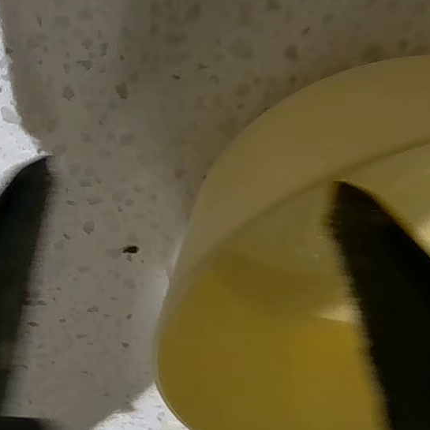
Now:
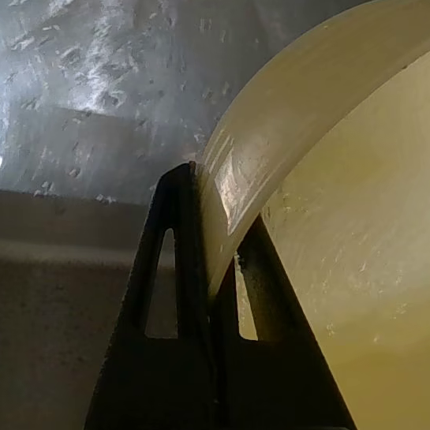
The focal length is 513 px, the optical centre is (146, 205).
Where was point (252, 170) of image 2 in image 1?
moved
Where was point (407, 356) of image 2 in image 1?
out of view
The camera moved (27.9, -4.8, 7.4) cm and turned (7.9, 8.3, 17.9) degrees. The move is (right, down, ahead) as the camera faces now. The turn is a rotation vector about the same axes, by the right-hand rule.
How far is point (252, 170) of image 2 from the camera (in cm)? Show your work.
In image 1: it moved, so can't triangulate
Depth ≈ 10.0 cm
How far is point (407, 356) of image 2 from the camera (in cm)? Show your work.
In image 1: out of view, so can't triangulate
Depth ≈ 16.6 cm
